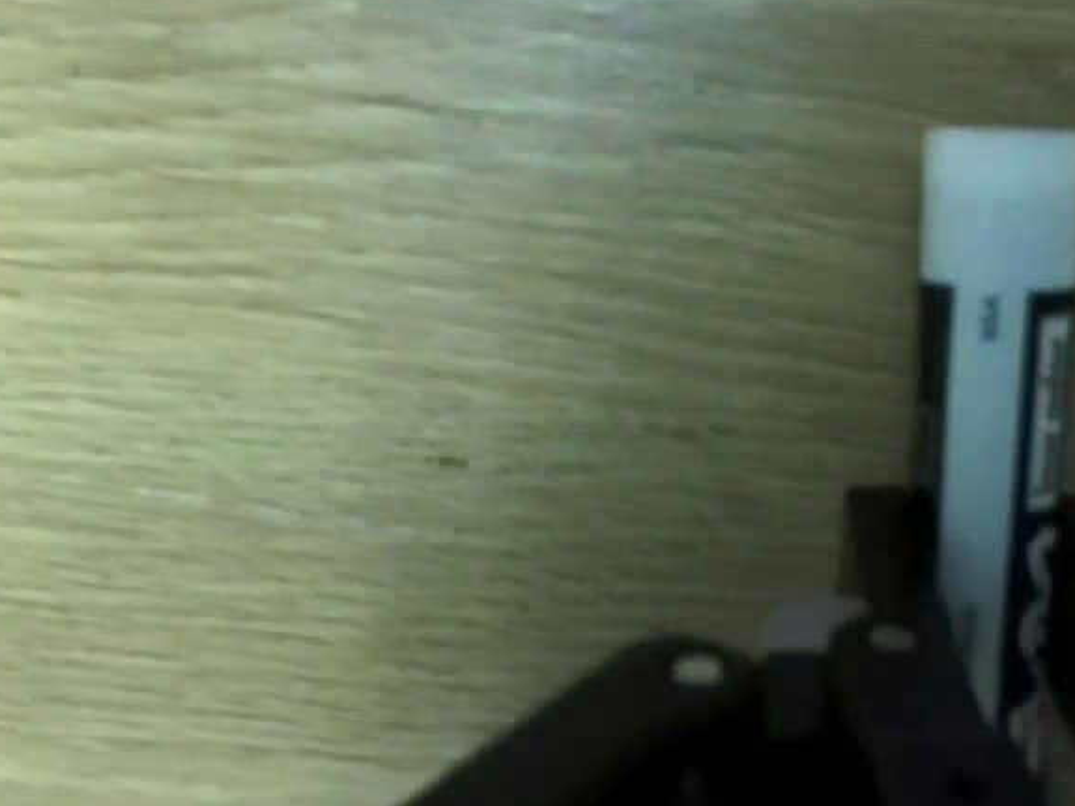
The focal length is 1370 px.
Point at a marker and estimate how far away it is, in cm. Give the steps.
Position in the image: (1004, 184)
Endpoints: (916, 441), (1064, 450)
Span in pixels = √((1064 − 916)² + (450 − 441)²) = 148 px
Actual span ≈ 1.6 cm
Depth = focal length × actual span ÷ span in pixels = 1370 × 1.6 ÷ 148 = 14.8 cm
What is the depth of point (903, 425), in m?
0.17
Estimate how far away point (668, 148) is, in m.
0.16
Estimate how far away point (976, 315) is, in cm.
14.7
